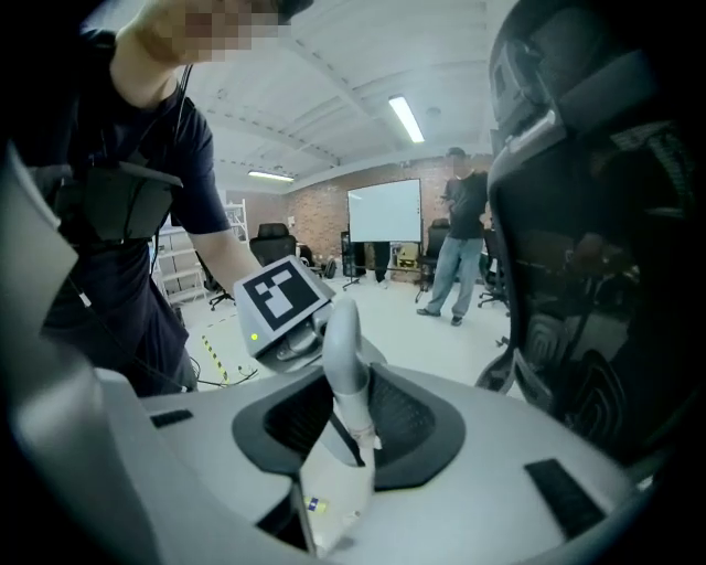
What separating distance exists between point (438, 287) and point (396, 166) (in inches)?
113.75

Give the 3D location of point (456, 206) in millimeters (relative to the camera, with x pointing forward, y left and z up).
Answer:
(1321, -968, 679)

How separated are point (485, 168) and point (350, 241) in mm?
2928

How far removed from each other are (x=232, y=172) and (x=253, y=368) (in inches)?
188.87

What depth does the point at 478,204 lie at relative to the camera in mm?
1202

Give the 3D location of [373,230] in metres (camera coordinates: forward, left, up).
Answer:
(2.632, -0.357, 0.816)

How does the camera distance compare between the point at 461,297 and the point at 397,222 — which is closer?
the point at 461,297

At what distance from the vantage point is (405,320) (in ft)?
6.181

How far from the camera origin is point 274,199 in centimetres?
504.5

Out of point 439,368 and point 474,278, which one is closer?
point 439,368

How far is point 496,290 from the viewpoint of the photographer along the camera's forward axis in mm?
1785

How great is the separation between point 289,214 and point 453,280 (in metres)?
5.385

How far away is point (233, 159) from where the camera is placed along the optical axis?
2940 mm

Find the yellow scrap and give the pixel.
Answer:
[317, 504]

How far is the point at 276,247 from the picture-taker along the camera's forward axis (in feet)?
5.749

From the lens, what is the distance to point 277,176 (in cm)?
351.2

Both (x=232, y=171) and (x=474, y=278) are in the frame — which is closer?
(x=474, y=278)

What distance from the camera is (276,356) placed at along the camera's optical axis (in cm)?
14.0
